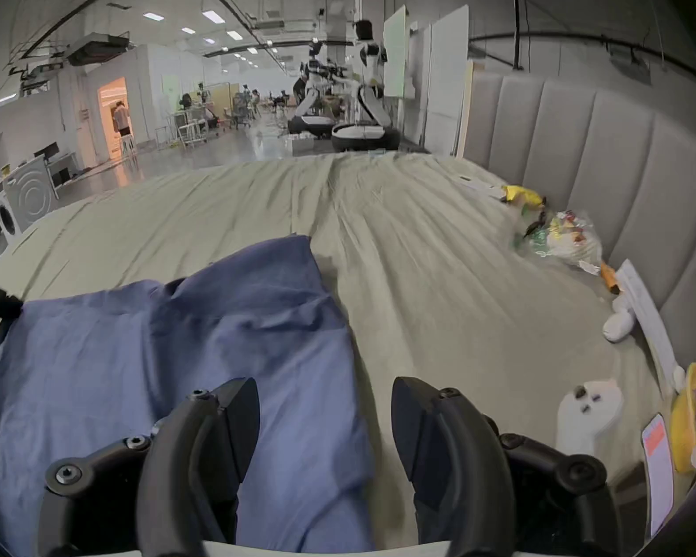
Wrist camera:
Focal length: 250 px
Hey, which is nearer the camera, the surface at 204,145 or the surface at 268,352? Answer in JSON.
=> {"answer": "surface at 268,352"}
Out of the surface at 193,206 and the surface at 452,411, which one is the farther away? Answer in JSON.
=> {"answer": "surface at 193,206"}
Range to the surface at 155,87? In centimetres, please. Answer in JSON.
=> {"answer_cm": 361.4}
How far away does the surface at 436,96 sit from the point where this was shot? In centimetres, please. Answer in JSON.
=> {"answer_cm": 231.2}
What distance is the surface at 452,321 from the camera at? In centimetres, please. Answer in JSON.
=> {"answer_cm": 24.1}
What distance separates the surface at 204,145 from the surface at 193,206? In centimetres, please. Answer in JSON.
=> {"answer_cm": 470.1}
Work out how far the surface at 155,87 is from the surface at 436,96. In centimetres, please. Answer in JSON.
=> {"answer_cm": 637.1}
